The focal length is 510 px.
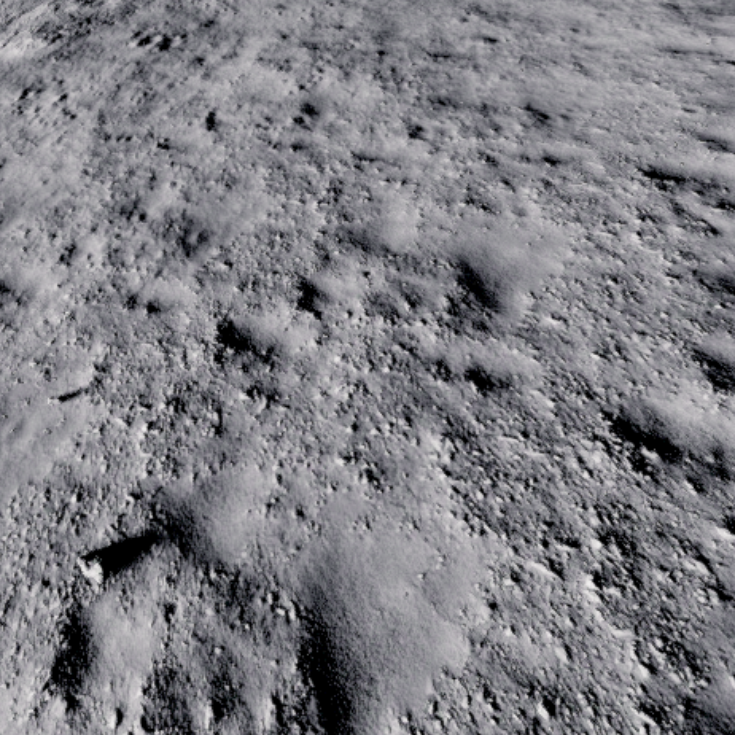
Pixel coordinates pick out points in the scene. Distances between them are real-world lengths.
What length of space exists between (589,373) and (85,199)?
328 inches

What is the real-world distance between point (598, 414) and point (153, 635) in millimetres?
4040

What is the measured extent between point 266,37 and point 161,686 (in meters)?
14.3

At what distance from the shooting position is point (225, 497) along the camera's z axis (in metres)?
4.42

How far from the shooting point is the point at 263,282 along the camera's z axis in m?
6.33

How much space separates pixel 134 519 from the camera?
4.36m

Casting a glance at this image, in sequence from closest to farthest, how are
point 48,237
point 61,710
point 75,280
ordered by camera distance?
point 61,710, point 75,280, point 48,237

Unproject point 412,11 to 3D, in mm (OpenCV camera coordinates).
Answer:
(1068, -8770, 12538)

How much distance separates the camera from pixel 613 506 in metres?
4.07

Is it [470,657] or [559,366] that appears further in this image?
[559,366]

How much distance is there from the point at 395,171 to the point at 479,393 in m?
4.32

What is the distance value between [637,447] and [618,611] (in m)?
1.35

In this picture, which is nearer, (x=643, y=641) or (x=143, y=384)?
(x=643, y=641)

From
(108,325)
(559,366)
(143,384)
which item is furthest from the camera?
(108,325)

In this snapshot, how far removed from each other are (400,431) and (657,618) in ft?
7.35

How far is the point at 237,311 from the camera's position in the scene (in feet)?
19.8

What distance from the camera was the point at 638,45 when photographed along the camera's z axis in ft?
31.3

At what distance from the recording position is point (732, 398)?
181 inches

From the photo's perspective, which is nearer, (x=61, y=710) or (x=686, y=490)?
(x=61, y=710)

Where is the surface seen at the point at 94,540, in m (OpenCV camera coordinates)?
(-2.39, 1.50, 4.27)

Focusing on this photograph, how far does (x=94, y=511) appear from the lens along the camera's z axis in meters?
4.45

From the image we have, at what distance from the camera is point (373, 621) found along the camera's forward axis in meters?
3.67

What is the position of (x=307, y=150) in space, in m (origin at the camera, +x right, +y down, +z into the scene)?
(-1.04, -3.68, 8.49)
